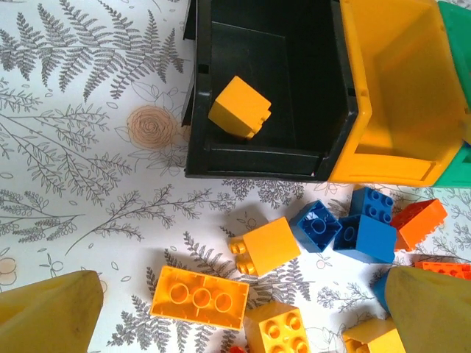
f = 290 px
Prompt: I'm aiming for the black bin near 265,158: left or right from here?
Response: Right

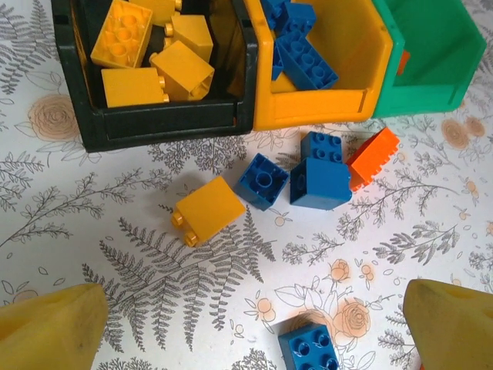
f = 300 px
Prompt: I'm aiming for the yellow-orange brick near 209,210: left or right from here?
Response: Left

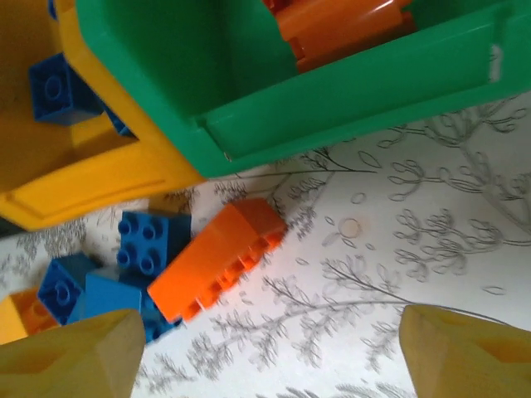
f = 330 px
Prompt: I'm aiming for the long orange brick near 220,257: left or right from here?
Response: Left

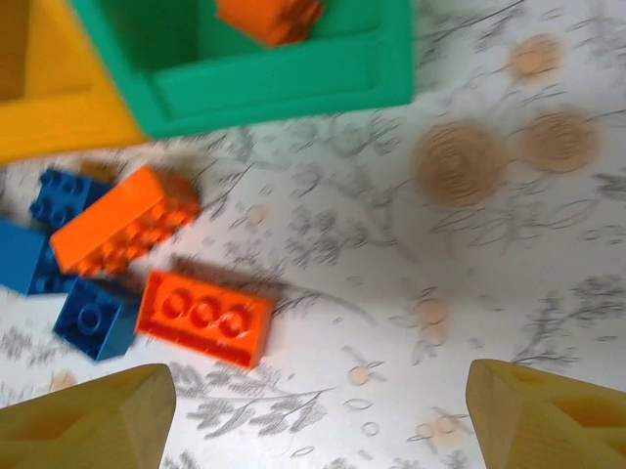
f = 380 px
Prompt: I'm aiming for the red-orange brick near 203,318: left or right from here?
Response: Left

